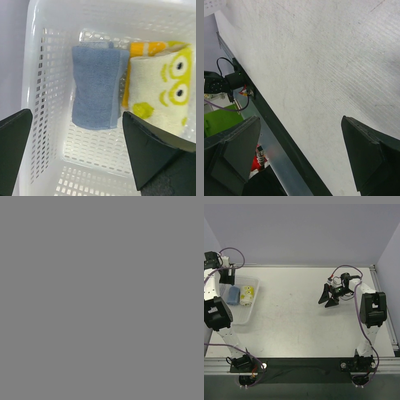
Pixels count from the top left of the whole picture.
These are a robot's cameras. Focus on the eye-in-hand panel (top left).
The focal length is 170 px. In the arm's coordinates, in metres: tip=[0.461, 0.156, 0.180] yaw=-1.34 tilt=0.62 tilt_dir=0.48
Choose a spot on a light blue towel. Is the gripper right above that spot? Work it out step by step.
Light blue towel: pixel (96, 86)
Spot straight below the gripper: (91, 88)
Gap right in the picture ≈ 0.007 m
Gap up in the picture ≈ 0.003 m
Picture right, in the arm's axes = (cos(yaw), sin(yaw)) = (cos(-1.34), sin(-1.34)) = (0.229, -0.973)
Picture up, in the arm's axes = (-sin(yaw), cos(yaw)) = (0.973, 0.229)
Move = gap right × picture right + gap up × picture up = 0.007 × (0.229, -0.973) + 0.003 × (0.973, 0.229) = (0.005, -0.006) m
Target = tip + move = (0.461, 0.156) + (0.005, -0.006) = (0.466, 0.150) m
Length of the move = √(0.005² + (-0.006)²) = 0.008 m
Lined up (within 0.02 m)? 0.008 < 0.02, so yes
